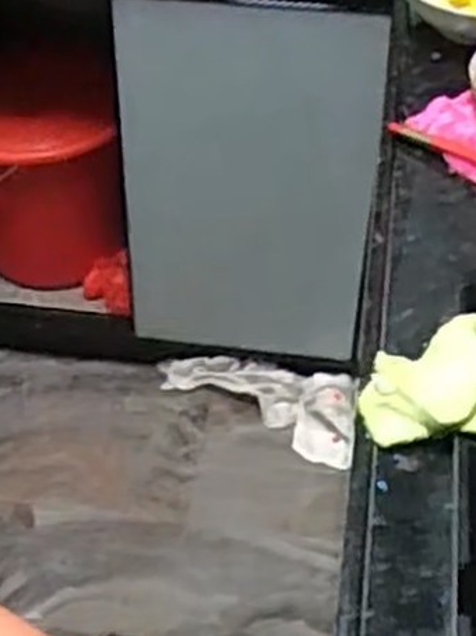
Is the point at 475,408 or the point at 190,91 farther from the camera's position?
the point at 190,91

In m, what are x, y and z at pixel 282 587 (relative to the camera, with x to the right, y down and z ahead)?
(0.066, 0.397, 1.505)

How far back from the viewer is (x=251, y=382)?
175.1cm

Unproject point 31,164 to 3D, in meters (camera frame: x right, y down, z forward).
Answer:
(-0.321, -0.237, 1.610)

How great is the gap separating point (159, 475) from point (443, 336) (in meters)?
1.002

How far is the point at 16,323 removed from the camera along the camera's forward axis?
5.978 ft

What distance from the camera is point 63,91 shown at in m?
1.489

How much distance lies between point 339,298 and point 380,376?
106.4 centimetres

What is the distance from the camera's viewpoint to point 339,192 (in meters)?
1.589

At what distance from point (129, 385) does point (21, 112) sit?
498mm

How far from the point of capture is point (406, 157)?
0.919 m

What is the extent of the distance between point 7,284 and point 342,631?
1.311 meters

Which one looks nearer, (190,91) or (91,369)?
(190,91)

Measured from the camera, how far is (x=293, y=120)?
1481 millimetres

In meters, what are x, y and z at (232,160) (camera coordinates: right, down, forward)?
(-0.009, -0.236, 1.572)

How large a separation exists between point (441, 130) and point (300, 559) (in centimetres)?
81.0

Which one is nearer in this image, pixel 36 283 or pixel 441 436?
pixel 441 436

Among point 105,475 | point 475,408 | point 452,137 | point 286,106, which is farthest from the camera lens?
point 105,475

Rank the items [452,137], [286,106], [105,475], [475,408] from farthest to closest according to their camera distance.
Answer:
[105,475] → [286,106] → [452,137] → [475,408]

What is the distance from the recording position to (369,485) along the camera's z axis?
0.658m

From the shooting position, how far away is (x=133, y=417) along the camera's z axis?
1729mm

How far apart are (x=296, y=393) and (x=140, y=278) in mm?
335

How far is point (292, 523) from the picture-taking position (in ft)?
5.179
